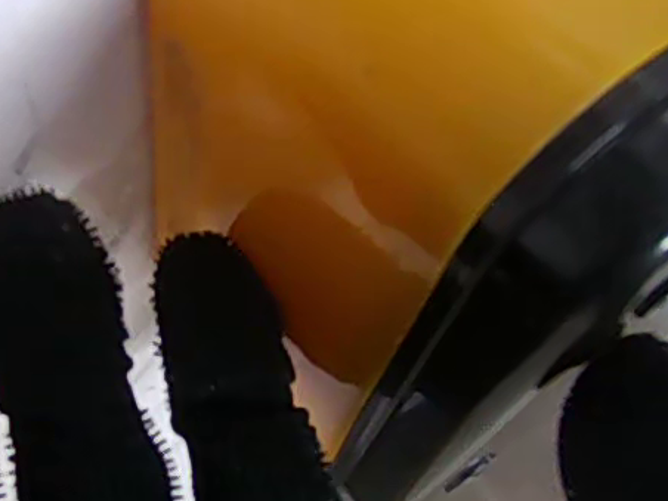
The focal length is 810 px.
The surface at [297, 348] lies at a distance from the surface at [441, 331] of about 0.026 meters.
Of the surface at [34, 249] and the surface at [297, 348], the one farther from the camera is the surface at [297, 348].
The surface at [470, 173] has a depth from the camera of 0.097 meters.
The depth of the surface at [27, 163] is 0.125 meters.
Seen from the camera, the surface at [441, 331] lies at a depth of 0.109 meters.
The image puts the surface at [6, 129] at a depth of 0.116 meters.
